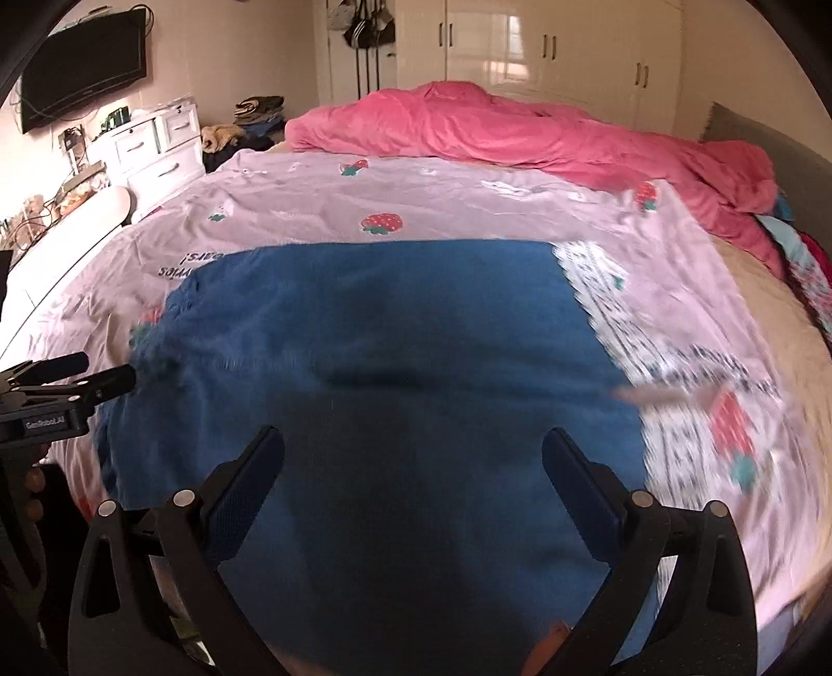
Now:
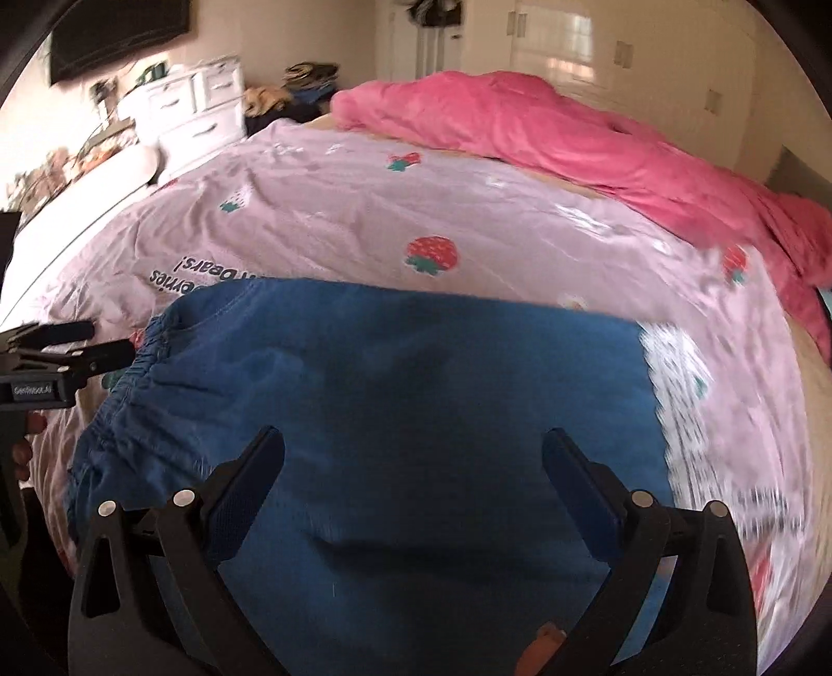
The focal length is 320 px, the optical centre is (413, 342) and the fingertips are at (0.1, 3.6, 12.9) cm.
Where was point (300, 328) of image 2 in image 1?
[293, 268]
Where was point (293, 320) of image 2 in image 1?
[284, 267]
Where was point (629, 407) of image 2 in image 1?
[550, 295]
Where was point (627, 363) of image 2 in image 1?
[543, 268]
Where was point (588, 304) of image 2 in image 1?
[506, 237]
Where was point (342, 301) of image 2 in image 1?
[320, 251]
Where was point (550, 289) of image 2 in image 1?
[476, 232]
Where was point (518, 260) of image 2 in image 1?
[450, 219]
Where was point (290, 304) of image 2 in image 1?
[282, 258]
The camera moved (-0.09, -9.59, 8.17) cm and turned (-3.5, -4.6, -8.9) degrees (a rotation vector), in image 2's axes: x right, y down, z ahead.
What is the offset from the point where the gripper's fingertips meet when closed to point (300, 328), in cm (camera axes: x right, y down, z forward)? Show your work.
Same point in image 1: (293, 268)
Lens distortion: too large to triangulate
Depth: about 21.4 cm
Right of the camera: about -7.9 cm
Down from the camera: about -1.0 cm
Offset = (right, down, depth) - fingertips = (-7.9, -1.0, 21.4) - (0.1, 3.6, 12.9) = (-8.0, -4.6, 8.5) cm
Between the fingers? no
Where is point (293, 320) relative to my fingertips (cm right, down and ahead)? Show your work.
Same point in image 1: (284, 267)
Lens distortion: too large to triangulate
Depth: about 21.7 cm
Right of the camera: about -8.6 cm
Down from the camera: about -1.6 cm
Offset = (right, down, depth) - fingertips = (-8.6, -1.6, 21.7) - (0.1, 3.6, 12.9) = (-8.7, -5.2, 8.8) cm
Between the fingers? no
